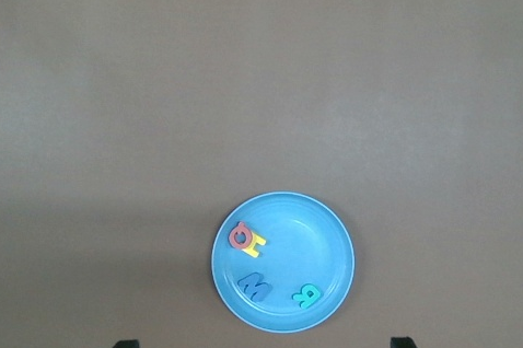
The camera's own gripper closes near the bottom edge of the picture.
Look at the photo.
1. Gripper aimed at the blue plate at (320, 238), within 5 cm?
No
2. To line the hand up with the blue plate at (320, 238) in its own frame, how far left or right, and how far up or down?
Right: 5.1 cm, then down: 5.9 cm
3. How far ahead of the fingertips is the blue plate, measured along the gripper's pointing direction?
43.5 cm
